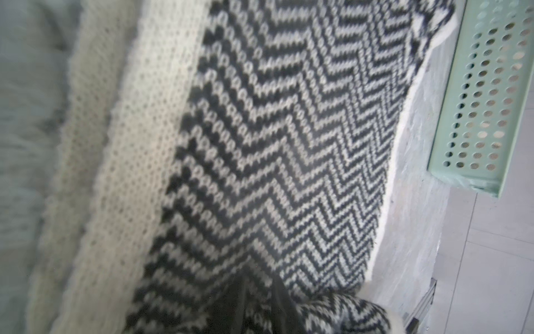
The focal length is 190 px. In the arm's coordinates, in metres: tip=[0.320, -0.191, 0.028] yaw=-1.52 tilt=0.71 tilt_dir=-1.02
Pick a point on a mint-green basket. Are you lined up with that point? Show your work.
Mint-green basket: at (481, 70)
Where the gripper would land if lowered vertically: (250, 268)
Error right in the picture ≈ 0.383 m
Error up in the picture ≈ 0.163 m
Picture right, in the arm's axes = (cos(yaw), sin(yaw)) = (cos(-1.52), sin(-1.52)) = (0.051, -0.999)
Picture up, in the arm's axes = (-sin(yaw), cos(yaw)) = (0.999, 0.051)
Move = error right · picture right + error up · picture up = 0.383 · (0.051, -0.999) + 0.163 · (0.999, 0.051) = (0.182, -0.374) m
New position = tip + move = (0.320, -0.191) + (0.182, -0.374) = (0.502, -0.565) m
Distance to move = √(0.182² + (-0.374)²) = 0.416 m
Lined up (within 0.02 m)? 0.416 ≥ 0.02, so no
